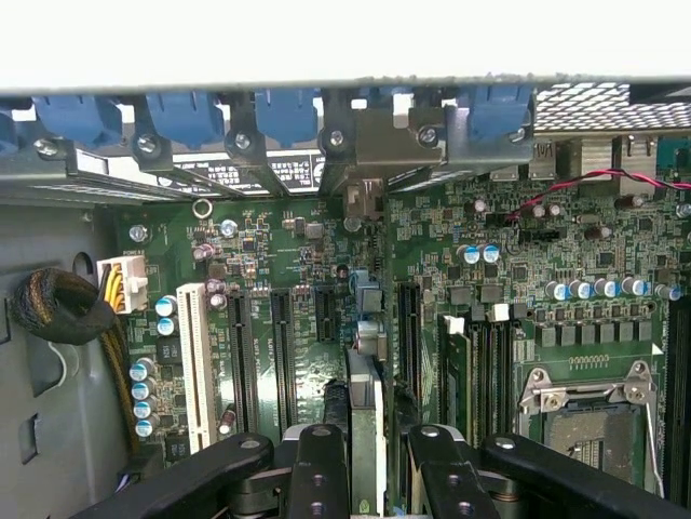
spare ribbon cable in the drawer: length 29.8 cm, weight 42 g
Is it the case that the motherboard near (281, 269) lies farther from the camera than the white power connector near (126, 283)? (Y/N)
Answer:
Y
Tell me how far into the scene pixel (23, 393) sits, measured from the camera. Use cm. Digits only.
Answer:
14.2
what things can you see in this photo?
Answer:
circuit board, slots, latches, capacitors, cables, cpu socket, gripper fingers
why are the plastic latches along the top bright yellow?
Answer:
they aren't yellow, the latches along the top are blue.
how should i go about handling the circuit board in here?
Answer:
hold it by the edges and ground yourself first so static doesn't damage it.
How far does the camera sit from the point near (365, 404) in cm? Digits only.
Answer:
14.1
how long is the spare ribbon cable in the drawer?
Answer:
29.8 cm
